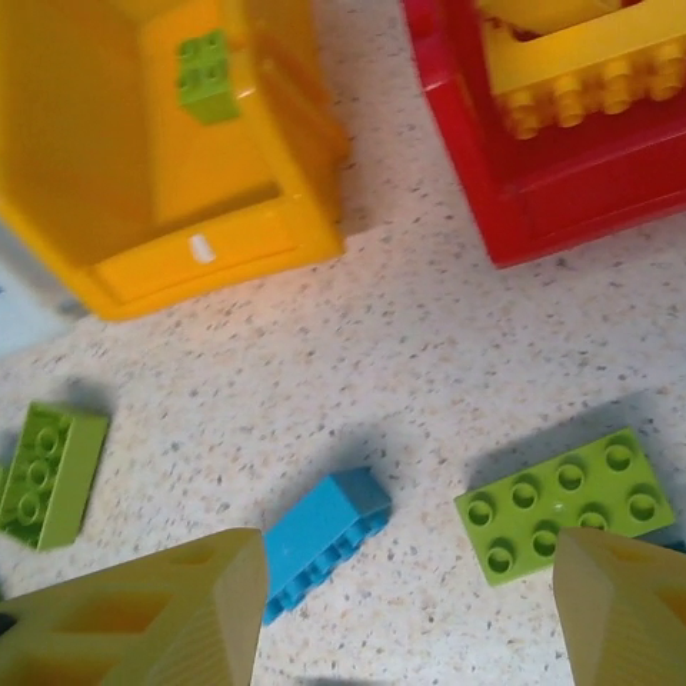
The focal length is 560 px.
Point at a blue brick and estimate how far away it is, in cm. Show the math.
Pixel: (320, 540)
Edges: (288, 513), (335, 565)
Apparent size = √((335 - 288)² + (565 - 513)²) = 70 px
Physical size ≈ 2.5 cm
Depth = focal length × physical size / apparent size = 560 × 2.5 / 70 = 20.0 cm
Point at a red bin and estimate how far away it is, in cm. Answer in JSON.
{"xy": [656, 157], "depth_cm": 16.0}
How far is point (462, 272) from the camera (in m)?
0.221
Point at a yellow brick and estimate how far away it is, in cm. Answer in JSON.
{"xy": [592, 57], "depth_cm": 17.9}
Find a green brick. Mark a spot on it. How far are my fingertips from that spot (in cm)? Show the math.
Where the fingertips would meet: at (409, 556), depth ≈ 9.3 cm
Green brick: at (566, 503), depth ≈ 17.9 cm
Ahead = object depth - fingertip depth = 17.9 - 9.3 = 8.6 cm
Right of the fingertips ≈ 5.2 cm
Down from the fingertips ≈ 1.5 cm
Distance = √(ahead² + right² + down²) = √(8.6² + 5.2² + 1.5²) = 10.2 cm
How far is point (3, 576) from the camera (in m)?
0.287
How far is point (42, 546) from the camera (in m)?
0.252
